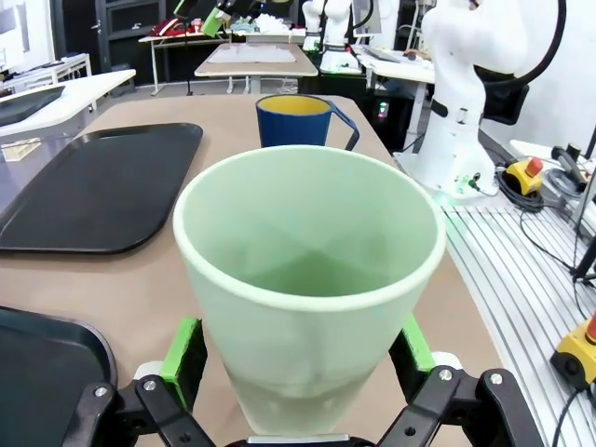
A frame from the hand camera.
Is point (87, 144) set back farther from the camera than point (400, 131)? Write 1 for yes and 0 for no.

0

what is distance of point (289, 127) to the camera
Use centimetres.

31.0 centimetres from the camera.

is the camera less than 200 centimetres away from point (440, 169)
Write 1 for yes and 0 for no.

1

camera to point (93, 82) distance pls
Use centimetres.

Depth: 101.1 centimetres.

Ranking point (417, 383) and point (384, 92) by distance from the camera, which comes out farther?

It's point (384, 92).

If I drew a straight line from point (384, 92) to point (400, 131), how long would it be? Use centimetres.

roughly 37.2 centimetres

